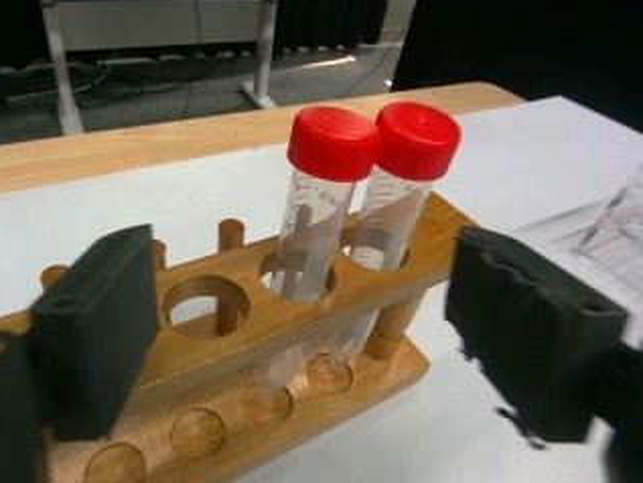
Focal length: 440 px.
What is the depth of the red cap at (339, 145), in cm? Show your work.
True span ≈ 2.0 cm
Endpoints: (290, 136), (376, 152)
Span in the image = √((376 - 290)² + (152 - 136)²) = 87 px
Distance = focal length × true span / span in the image = 440 × 2.0 / 87 = 10.1 cm
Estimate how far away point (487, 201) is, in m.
0.328
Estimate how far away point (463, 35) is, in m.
1.277
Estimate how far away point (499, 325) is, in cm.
7.9
